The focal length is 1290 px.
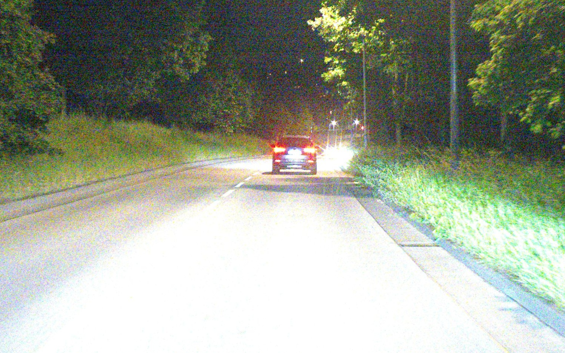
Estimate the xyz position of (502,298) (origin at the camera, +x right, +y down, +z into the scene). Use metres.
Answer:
(2.07, 1.15, 12.18)

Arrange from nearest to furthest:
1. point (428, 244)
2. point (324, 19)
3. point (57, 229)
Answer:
point (428, 244) < point (57, 229) < point (324, 19)

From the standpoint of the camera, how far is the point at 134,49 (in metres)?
52.3

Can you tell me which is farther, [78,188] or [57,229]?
[78,188]

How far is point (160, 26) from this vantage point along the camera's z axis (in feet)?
178

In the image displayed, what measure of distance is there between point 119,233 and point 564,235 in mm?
10051

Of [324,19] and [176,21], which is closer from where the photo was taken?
[176,21]

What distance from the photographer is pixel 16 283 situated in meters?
13.0

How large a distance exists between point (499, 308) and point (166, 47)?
141ft

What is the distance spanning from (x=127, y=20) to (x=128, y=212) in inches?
1150

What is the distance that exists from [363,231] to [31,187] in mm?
9142

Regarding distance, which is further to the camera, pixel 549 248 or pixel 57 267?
pixel 57 267

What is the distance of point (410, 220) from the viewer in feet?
75.6

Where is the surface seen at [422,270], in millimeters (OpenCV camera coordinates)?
(1581, 1065, 14630)

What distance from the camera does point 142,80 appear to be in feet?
190

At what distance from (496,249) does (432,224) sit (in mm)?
6614

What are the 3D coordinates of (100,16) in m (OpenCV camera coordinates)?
(-7.43, -6.48, 52.88)

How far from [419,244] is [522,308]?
677 centimetres

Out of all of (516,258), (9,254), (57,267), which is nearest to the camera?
(516,258)

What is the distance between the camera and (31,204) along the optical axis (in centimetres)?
2619

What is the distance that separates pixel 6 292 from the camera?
12.3m

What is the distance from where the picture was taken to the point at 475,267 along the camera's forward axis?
48.9 feet

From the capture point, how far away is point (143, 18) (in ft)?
185
